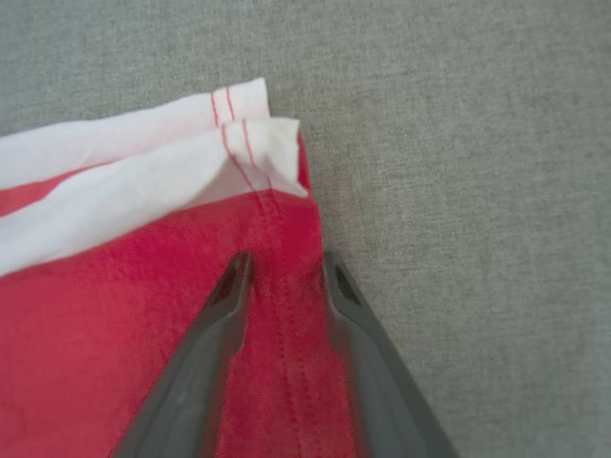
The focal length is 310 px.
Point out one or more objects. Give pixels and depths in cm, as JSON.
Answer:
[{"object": "garment", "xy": [80, 318], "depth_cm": 10.1}]

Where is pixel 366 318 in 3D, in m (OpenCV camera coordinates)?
(0.014, 0.021, 0.073)

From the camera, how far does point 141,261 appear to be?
101mm

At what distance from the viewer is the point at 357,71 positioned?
0.102 metres

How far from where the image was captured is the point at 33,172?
99 mm

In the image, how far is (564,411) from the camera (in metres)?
0.090

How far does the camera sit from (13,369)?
0.102 meters

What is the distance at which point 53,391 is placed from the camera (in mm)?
100

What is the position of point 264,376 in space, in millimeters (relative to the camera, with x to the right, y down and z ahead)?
(-13, 46, 96)

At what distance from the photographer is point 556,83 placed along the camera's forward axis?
0.320ft

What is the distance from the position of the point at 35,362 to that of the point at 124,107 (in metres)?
0.093

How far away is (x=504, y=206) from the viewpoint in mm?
94

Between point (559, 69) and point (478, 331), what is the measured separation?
0.087m

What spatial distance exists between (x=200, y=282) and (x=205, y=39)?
8.4 centimetres

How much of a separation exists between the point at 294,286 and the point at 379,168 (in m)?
0.045
